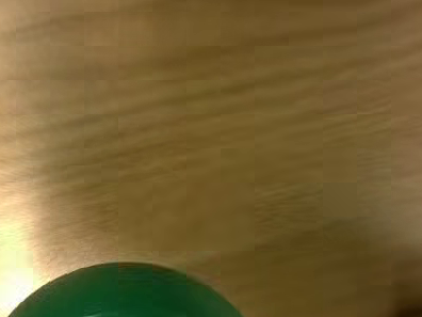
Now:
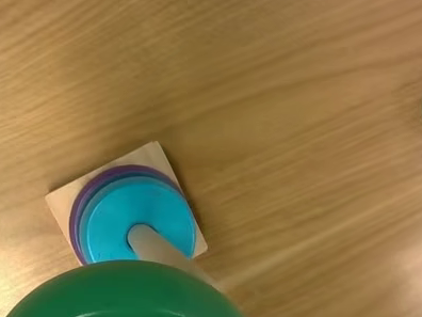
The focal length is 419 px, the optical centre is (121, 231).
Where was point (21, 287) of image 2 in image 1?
out of view
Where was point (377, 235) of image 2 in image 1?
out of view
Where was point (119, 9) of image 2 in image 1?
out of view
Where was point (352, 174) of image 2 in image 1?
out of view
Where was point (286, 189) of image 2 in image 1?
out of view
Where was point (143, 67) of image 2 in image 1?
out of view
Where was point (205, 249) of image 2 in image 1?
out of view
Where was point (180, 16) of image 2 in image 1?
out of view
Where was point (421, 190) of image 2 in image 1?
out of view
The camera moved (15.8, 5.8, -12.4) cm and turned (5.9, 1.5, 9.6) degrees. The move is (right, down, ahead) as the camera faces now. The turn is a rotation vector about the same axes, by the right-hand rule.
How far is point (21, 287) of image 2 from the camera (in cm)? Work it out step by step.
In image 1: out of view, so can't triangulate
Depth by eye ≈ 29.8 cm
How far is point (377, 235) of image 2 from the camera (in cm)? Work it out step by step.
In image 1: out of view, so can't triangulate
Depth by eye ≈ 32.0 cm
